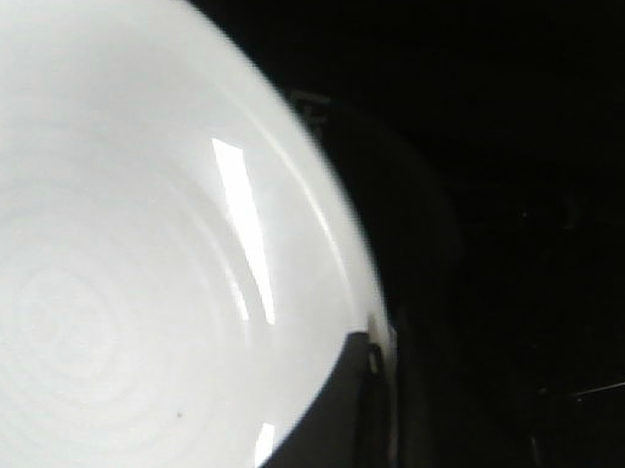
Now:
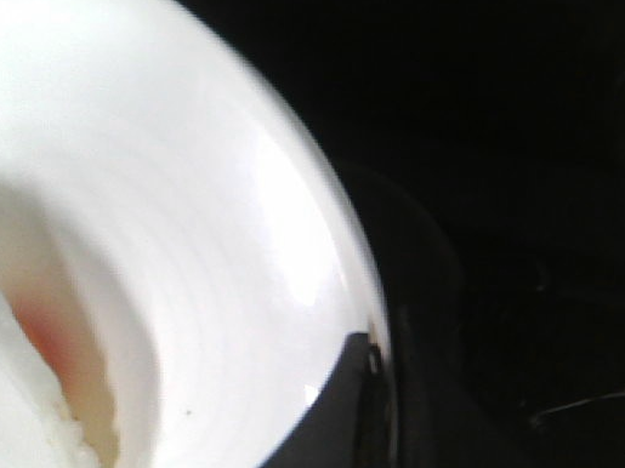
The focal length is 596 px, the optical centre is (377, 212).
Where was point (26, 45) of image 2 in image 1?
out of view
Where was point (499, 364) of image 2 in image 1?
[575, 255]
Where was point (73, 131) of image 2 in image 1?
out of view
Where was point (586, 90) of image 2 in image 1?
out of view
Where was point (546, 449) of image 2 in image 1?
out of view
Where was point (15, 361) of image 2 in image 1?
out of view
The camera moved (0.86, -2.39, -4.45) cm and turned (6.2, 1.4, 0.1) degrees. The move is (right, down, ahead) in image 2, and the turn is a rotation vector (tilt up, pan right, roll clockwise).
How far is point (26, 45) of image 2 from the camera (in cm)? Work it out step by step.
In image 1: out of view, so can't triangulate
Depth: about 12.6 cm
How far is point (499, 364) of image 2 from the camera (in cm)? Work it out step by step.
In image 1: (575, 255)
Lens distortion: small
Corrected for the turn = (575, 255) rotated by (-6.2, -1.4, -0.1) degrees = (562, 320)
Parallax in x = 562 - 499 = 63 px
Pixels from centre = 562 - 377 = 185 px
Depth = (focal length * move right - pixels from centre * move ahead) / parallax = (596 * 0.86 - 185 * (-4.45)) / 63 = (512.56 - (-823.25)) / 63 = 1335.81 / 63 = 21.2 cm
